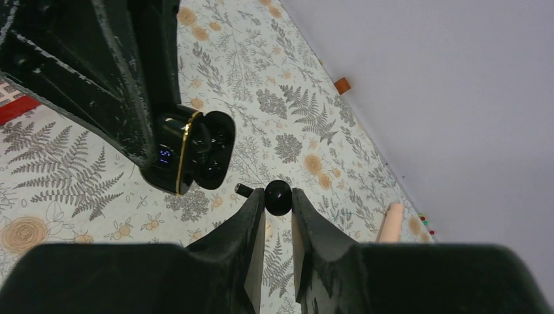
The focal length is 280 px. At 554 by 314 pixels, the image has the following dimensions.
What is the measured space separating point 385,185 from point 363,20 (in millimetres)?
347

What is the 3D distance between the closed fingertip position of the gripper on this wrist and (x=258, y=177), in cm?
33.2

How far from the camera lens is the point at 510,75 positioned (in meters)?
0.438

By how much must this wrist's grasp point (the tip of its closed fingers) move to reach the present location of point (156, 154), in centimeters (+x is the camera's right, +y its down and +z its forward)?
(-6.5, -2.1, 0.2)

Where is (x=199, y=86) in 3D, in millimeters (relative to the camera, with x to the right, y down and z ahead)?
(-136, -124, 478)

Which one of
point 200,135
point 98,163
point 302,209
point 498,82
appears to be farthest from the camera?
point 498,82

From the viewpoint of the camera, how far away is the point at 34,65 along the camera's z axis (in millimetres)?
133

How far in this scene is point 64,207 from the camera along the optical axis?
1.114ft

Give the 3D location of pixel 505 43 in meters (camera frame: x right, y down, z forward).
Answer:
(0.342, -0.177, 0.424)

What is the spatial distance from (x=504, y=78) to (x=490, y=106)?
50 millimetres

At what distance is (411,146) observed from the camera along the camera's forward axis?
2.023ft

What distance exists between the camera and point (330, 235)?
0.085 m

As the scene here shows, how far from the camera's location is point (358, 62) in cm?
60.4

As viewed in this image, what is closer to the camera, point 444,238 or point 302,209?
point 302,209

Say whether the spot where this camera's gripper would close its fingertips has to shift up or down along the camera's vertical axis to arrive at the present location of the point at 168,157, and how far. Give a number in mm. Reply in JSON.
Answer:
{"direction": "up", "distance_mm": 20}

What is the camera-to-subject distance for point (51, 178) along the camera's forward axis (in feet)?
1.121

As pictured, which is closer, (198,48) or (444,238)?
(198,48)

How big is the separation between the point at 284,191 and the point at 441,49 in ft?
1.598

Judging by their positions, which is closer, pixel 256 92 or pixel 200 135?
pixel 200 135

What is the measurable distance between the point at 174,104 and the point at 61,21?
6.1cm

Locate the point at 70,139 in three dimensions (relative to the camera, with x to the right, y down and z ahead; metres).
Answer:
(-0.272, -0.027, 0.363)

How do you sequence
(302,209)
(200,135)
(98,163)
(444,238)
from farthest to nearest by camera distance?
(444,238) → (98,163) → (200,135) → (302,209)

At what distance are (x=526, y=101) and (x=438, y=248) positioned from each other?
55.8cm

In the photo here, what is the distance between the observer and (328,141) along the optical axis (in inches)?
23.04

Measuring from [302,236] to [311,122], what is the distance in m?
0.507

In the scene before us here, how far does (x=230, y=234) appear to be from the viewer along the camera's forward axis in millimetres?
86

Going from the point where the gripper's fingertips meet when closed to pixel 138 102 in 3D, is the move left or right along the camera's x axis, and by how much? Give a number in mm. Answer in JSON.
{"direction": "left", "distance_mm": 68}
